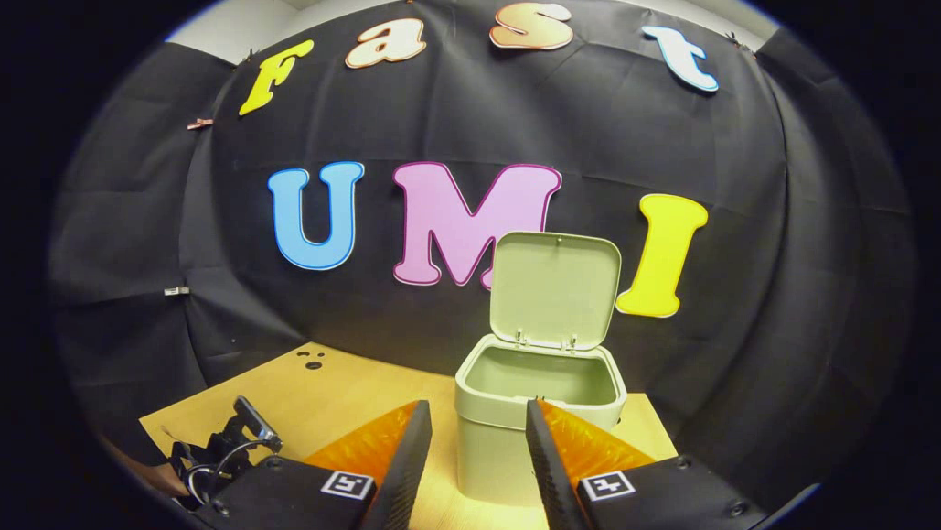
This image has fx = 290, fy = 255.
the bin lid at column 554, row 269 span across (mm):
196
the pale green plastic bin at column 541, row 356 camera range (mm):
466
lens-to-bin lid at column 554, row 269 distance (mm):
430
